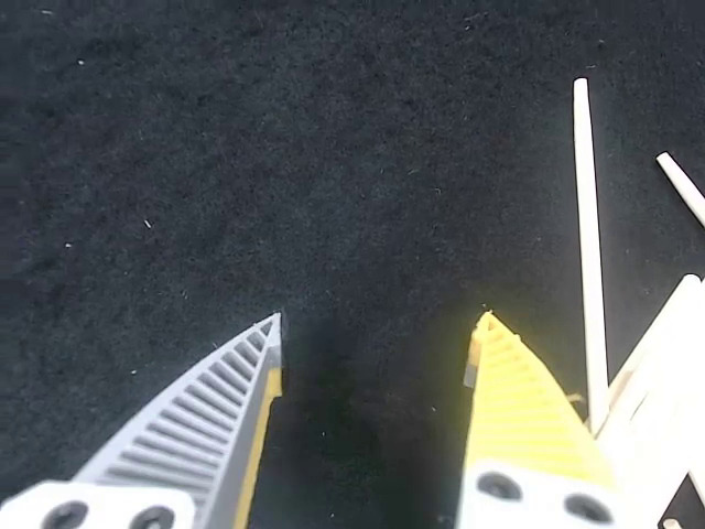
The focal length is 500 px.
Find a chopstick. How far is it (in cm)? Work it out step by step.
Position in the image: (589, 243)
Edge pixels: (581, 78), (600, 429)
Size in the image = sqrt((600 - 581)**2 + (429 - 78)**2) = 352 px
Physical size ~ 12.7 cm
Depth = focal length * physical size / size in the image = 500 * 12.7 / 352 = 18.0 cm
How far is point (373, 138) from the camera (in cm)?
17.0
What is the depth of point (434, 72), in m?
0.179
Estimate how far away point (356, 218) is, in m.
0.162
